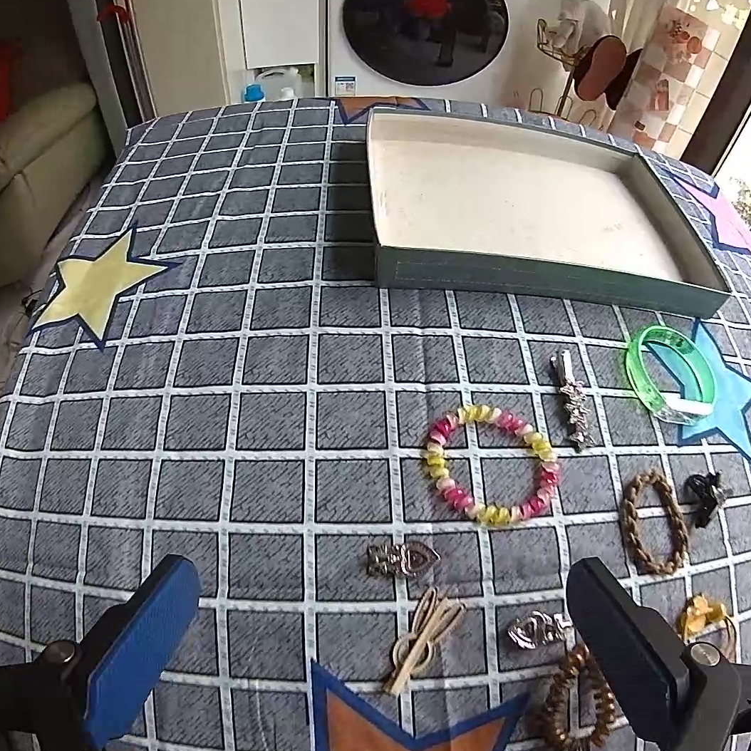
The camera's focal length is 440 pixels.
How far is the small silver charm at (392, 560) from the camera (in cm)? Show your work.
True span ≈ 3.5 cm
Edges: (365, 560), (439, 560)
Span in pixels = 439 − 365 = 74 px
Distance from the camera = focal length × true span ÷ span in pixels = 440 × 3.5 ÷ 74 = 20.8 cm
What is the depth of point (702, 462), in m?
0.236
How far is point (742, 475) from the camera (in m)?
0.233
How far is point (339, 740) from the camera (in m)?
0.168
